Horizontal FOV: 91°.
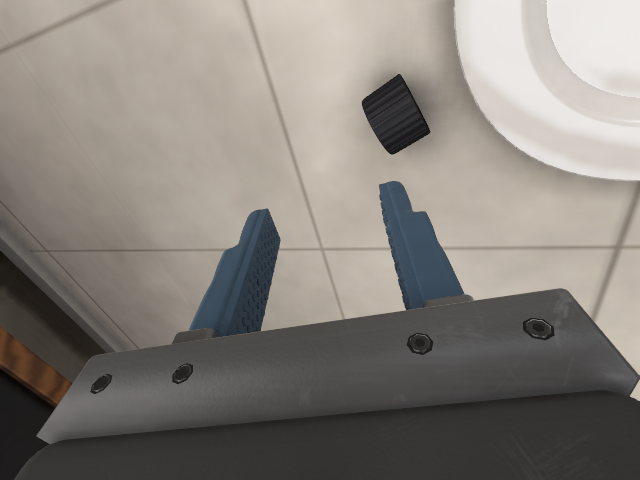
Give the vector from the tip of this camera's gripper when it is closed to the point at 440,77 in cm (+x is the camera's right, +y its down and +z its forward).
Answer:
(9.4, -11.8, 10.1)

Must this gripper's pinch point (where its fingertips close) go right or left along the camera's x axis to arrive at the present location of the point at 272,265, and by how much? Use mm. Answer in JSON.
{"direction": "left", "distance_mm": 25}

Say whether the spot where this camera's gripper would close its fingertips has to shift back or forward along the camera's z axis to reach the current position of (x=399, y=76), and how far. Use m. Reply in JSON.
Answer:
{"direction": "forward", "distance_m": 0.079}

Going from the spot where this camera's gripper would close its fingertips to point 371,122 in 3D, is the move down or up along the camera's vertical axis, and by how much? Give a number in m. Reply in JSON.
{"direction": "up", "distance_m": 0.075}

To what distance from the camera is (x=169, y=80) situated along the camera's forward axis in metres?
0.327

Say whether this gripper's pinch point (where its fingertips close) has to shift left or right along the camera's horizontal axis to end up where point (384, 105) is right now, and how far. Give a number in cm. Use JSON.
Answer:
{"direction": "right", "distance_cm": 4.4}

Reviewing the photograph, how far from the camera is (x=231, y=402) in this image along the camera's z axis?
60mm

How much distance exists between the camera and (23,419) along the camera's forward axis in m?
0.561

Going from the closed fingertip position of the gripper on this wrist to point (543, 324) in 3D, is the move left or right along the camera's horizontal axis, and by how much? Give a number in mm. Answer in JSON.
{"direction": "right", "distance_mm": 37}

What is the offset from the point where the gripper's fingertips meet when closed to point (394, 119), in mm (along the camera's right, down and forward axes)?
(51, -76, 78)

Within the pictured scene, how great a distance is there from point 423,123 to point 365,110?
0.044m

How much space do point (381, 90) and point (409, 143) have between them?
0.149 feet

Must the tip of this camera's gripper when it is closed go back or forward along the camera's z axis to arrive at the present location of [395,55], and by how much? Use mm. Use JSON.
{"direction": "forward", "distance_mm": 100}

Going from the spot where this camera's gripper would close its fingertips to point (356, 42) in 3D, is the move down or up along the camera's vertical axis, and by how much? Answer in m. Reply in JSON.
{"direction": "up", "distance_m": 0.147}

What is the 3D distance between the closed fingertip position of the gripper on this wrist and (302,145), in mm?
194

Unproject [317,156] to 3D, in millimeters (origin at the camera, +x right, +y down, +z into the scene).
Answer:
(-3, -87, 330)

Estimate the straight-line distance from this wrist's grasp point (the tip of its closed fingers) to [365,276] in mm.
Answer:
276

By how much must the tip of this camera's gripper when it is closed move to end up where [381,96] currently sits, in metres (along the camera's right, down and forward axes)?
(0.043, -0.094, 0.082)

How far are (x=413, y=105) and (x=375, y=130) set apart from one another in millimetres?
31

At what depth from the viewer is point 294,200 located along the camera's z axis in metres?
0.375
